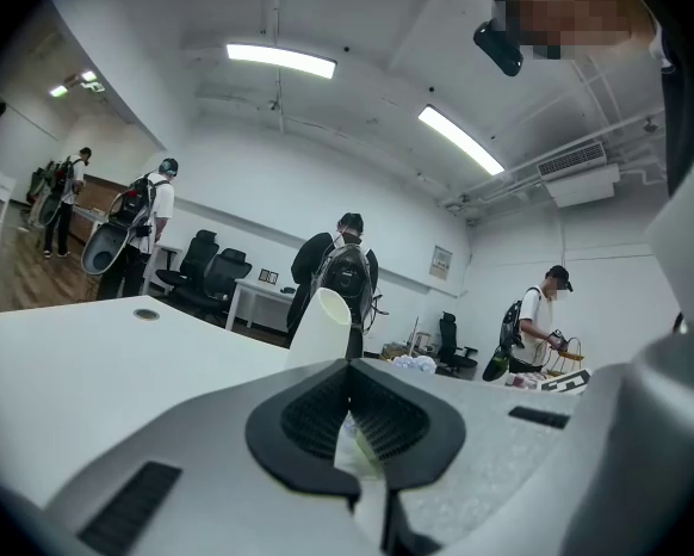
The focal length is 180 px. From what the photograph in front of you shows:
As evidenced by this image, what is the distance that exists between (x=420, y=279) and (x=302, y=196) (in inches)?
92.06

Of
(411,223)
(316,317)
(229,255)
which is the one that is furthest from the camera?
(411,223)

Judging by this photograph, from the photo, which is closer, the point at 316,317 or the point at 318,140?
the point at 316,317

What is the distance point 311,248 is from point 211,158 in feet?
8.96

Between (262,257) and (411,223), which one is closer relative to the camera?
(262,257)

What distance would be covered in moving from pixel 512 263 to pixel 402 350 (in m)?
2.29

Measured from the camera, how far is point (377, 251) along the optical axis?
9.089 feet

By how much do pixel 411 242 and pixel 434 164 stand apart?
134.6cm

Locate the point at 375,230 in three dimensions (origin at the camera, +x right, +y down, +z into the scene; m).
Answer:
(0.439, -0.741, 2.750)

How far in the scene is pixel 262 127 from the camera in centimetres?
225.7

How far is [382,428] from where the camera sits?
0.08 m

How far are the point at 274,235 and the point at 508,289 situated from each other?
3.67 metres

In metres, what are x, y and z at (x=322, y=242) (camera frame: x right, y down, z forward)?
(-0.150, -0.216, 1.088)

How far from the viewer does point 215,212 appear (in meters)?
2.23

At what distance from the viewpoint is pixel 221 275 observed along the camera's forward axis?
1.92 metres

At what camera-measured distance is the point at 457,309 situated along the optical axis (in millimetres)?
3099

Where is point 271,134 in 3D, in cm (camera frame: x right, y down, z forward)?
(-122.0, -229.9, 230.2)

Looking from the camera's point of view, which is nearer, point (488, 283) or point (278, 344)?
point (278, 344)

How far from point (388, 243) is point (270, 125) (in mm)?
2764

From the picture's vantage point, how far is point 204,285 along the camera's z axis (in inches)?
71.89

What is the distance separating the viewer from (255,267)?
2421 millimetres

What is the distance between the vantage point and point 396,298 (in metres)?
2.91

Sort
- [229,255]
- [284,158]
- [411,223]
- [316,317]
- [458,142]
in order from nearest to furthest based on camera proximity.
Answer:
[316,317] → [458,142] → [229,255] → [284,158] → [411,223]
